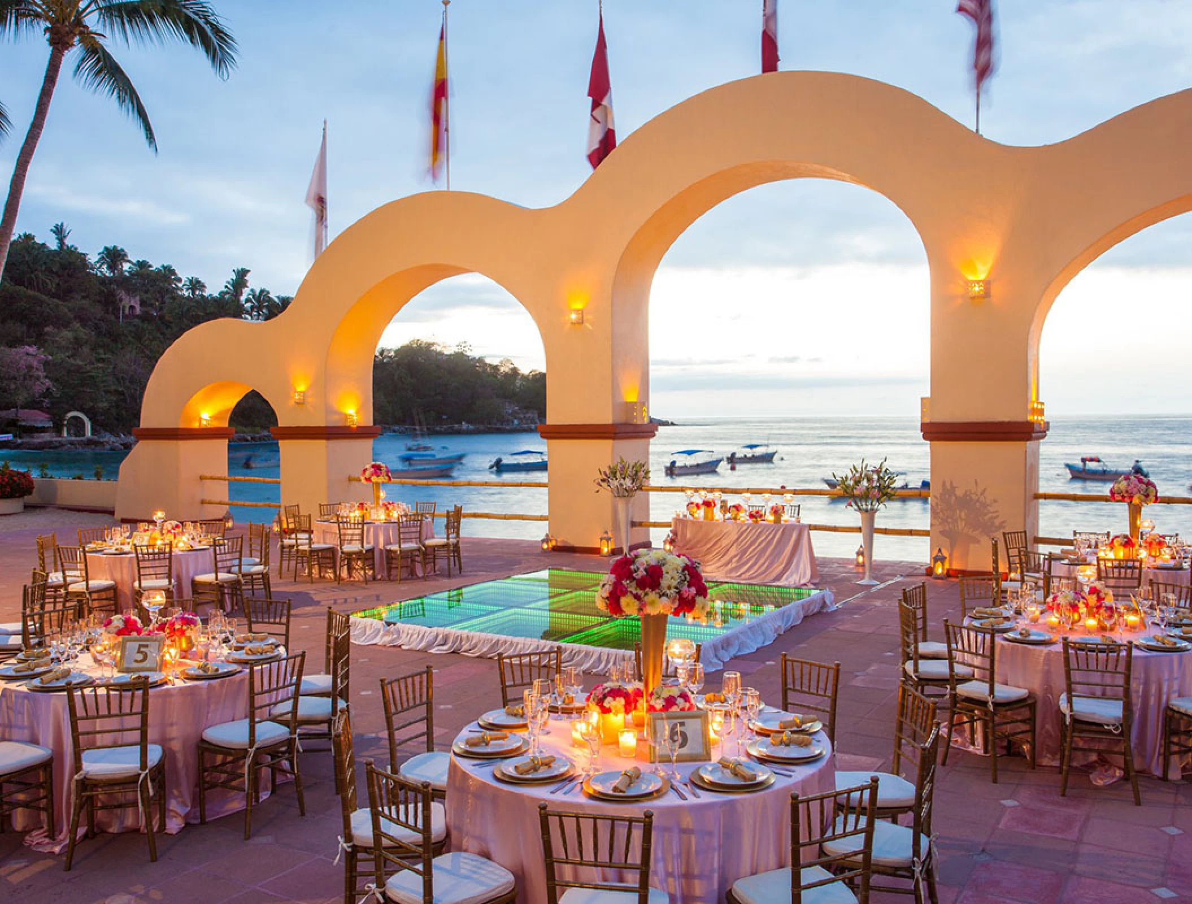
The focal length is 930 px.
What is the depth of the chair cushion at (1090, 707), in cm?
566.0
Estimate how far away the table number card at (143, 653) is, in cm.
568.4
